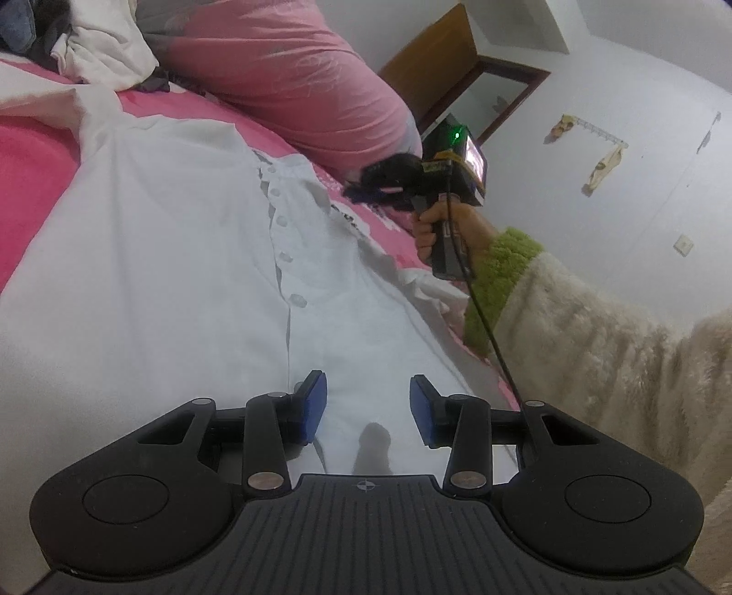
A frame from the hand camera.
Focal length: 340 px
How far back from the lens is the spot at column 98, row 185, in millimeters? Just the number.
123

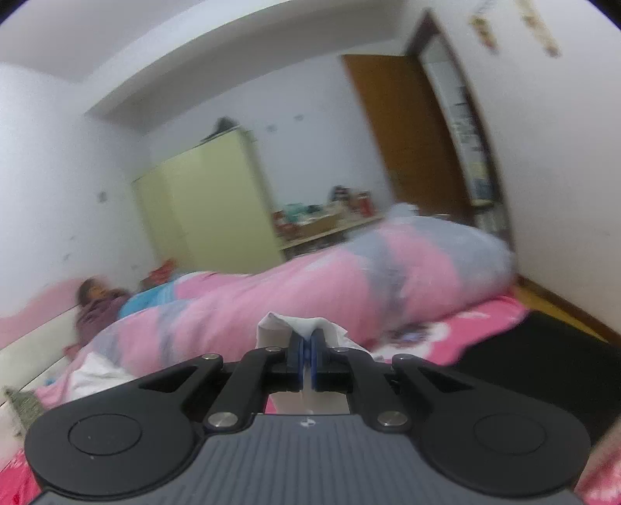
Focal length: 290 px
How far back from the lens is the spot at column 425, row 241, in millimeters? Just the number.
887

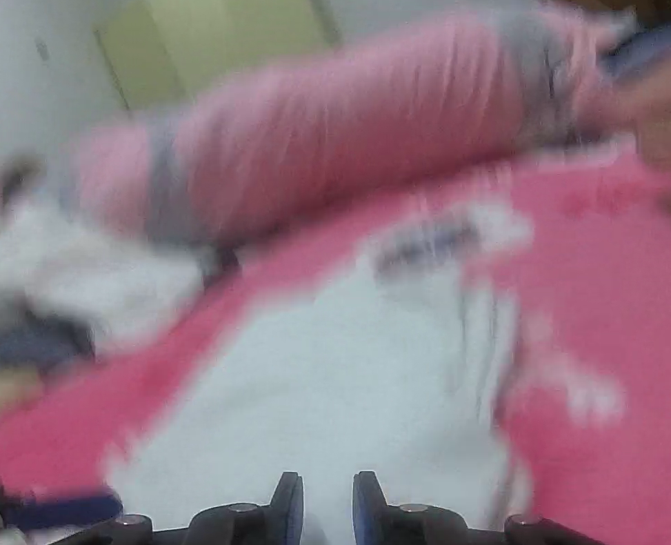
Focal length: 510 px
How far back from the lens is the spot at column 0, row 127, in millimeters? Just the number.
1585

